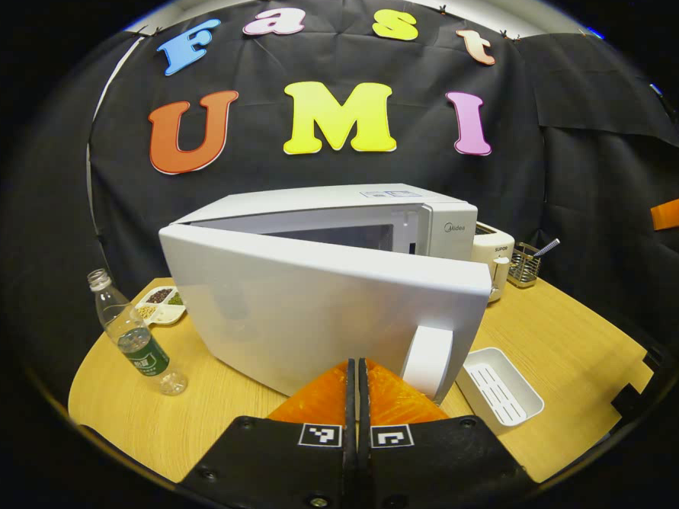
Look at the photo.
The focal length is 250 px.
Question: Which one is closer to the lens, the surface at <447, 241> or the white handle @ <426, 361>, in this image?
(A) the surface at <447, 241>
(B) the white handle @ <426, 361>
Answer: (B)

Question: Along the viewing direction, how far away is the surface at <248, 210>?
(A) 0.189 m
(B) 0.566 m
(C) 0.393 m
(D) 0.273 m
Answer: (D)

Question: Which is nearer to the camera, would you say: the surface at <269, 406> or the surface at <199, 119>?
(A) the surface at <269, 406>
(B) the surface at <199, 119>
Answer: (A)

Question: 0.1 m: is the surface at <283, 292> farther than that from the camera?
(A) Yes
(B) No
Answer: (A)

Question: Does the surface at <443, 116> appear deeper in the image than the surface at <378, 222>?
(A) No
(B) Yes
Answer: (B)

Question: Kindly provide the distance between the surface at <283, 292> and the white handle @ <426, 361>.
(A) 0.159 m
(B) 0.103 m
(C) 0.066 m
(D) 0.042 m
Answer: (B)

